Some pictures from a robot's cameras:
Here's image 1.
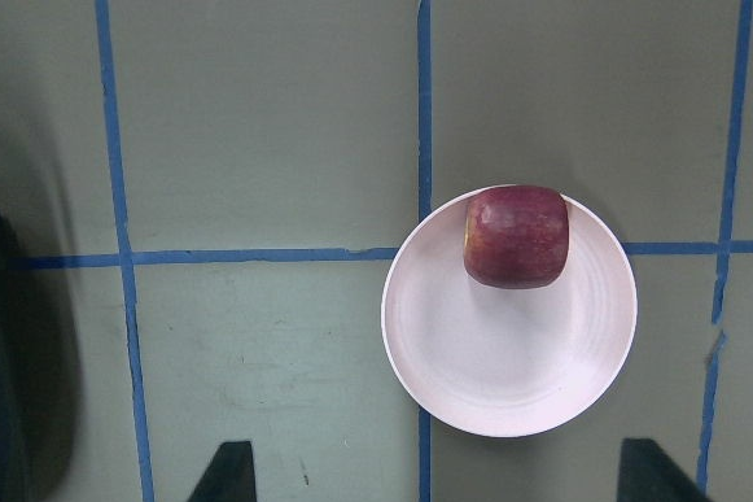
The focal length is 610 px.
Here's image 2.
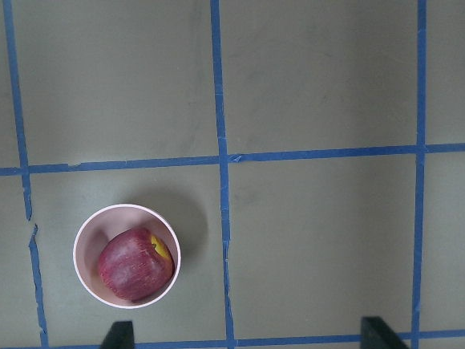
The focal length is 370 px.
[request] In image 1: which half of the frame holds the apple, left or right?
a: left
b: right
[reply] b
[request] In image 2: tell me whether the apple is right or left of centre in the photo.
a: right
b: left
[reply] b
